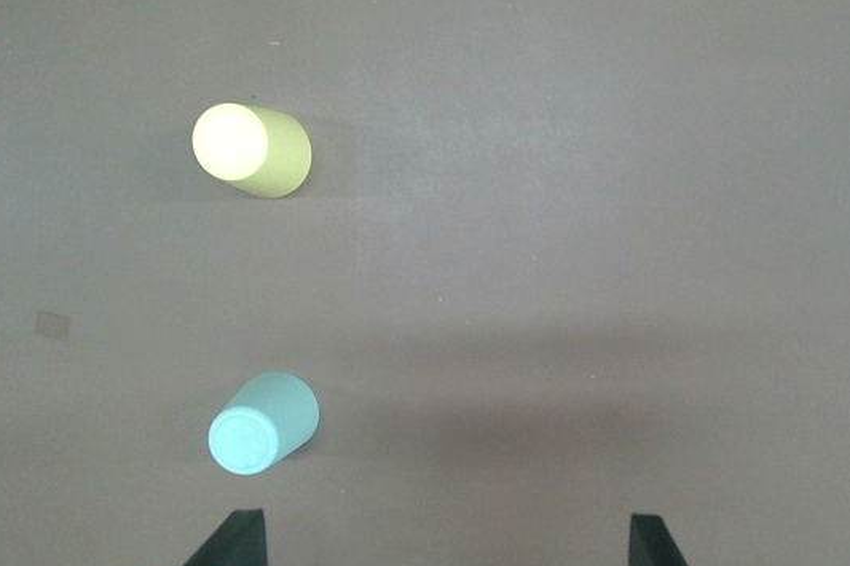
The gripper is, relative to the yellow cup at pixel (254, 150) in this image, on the right.
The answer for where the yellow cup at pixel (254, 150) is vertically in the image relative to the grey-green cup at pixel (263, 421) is up.
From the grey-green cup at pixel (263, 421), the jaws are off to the right as seen in the photo.
